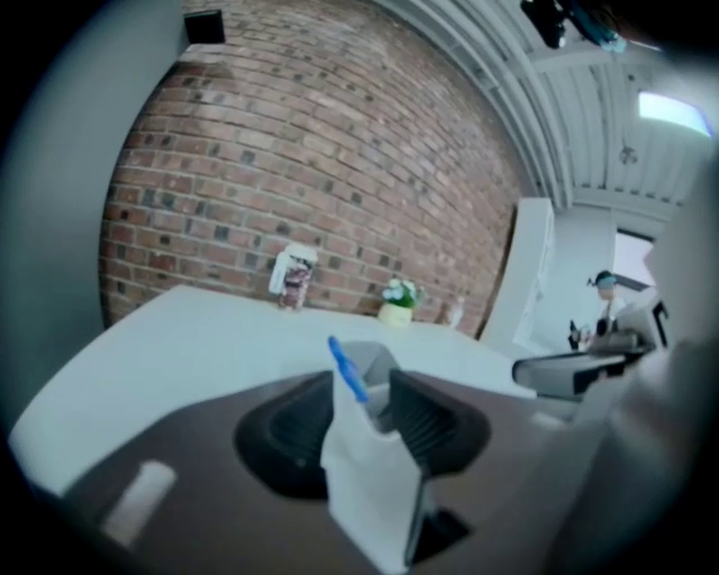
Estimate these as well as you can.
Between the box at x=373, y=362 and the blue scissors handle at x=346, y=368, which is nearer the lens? It's the blue scissors handle.
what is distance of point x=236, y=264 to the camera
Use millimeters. Its depth is about 424 millimeters.
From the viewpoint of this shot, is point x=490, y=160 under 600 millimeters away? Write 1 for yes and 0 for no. 0
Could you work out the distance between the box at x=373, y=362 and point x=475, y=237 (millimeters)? It's about 1023 millimeters.
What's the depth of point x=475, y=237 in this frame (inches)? It's roughly 35.0 inches from the lens.
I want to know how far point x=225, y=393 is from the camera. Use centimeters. I'd estimate 15.6 centimeters.
